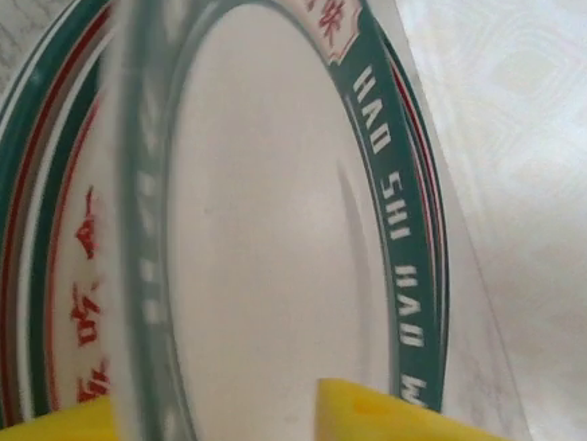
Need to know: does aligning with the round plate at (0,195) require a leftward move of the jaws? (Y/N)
Y
